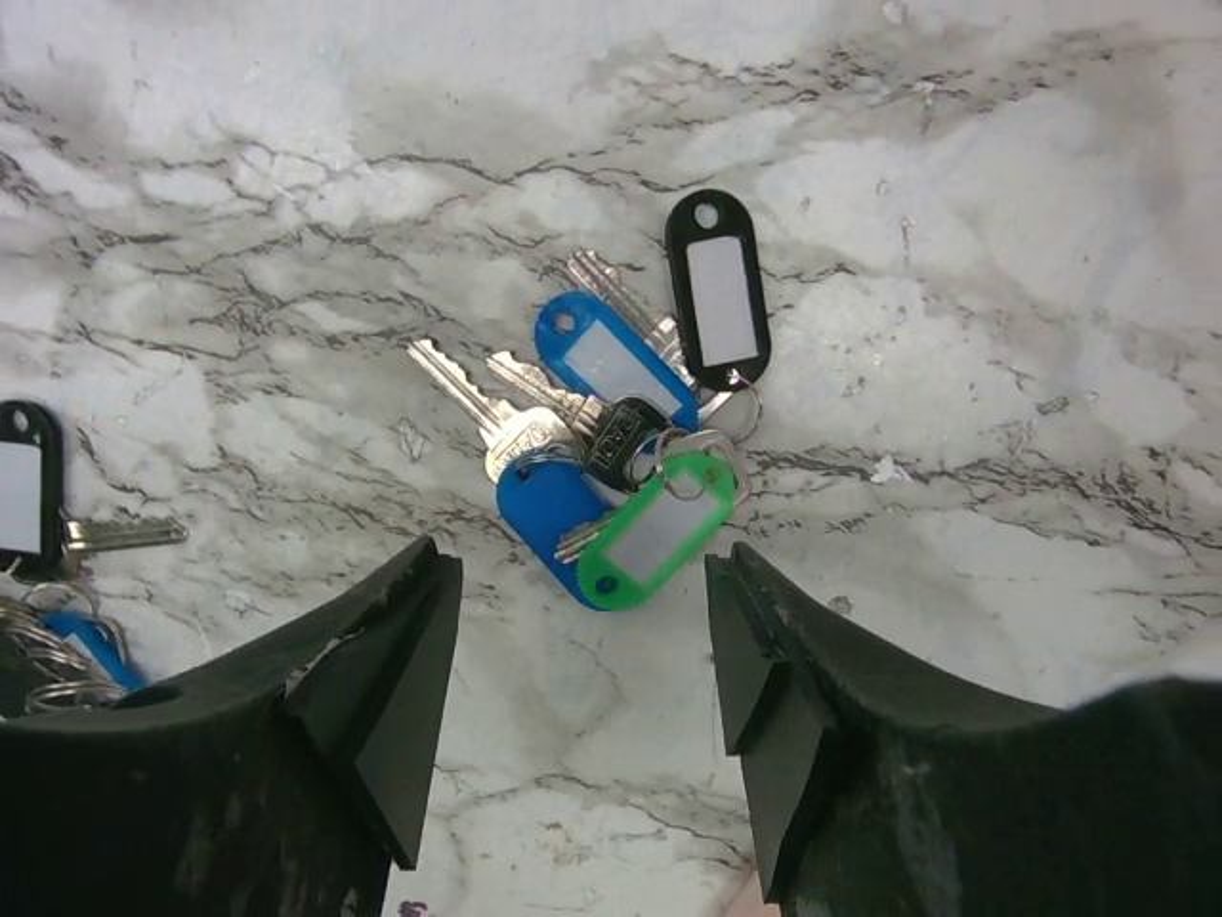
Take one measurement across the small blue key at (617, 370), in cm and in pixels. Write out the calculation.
True size ≈ 1.8 cm
Edge pixels: (594, 394), (644, 344)
Apparent size = √((644 - 594)² + (394 - 344)²) = 71 px
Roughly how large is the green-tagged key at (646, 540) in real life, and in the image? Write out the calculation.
True size ≈ 4.8 cm
Edge pixels: (592, 600), (721, 461)
Apparent size = √((721 - 592)² + (600 - 461)²) = 190 px
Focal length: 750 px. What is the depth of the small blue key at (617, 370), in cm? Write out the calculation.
Depth = focal length × true size / apparent size = 750 × 1.8 / 71 = 19.0 cm
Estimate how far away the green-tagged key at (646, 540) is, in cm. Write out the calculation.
Depth = focal length × true size / apparent size = 750 × 4.8 / 190 = 18.9 cm
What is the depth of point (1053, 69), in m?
0.173
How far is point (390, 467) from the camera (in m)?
0.198
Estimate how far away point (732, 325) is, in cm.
18.2
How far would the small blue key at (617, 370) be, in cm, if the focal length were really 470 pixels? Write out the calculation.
Depth = focal length × true size / apparent size = 470 × 1.8 / 71 = 11.9 cm
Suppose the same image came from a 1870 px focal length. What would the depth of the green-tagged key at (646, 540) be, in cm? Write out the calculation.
Depth = focal length × true size / apparent size = 1870 × 4.8 / 190 = 47.2 cm
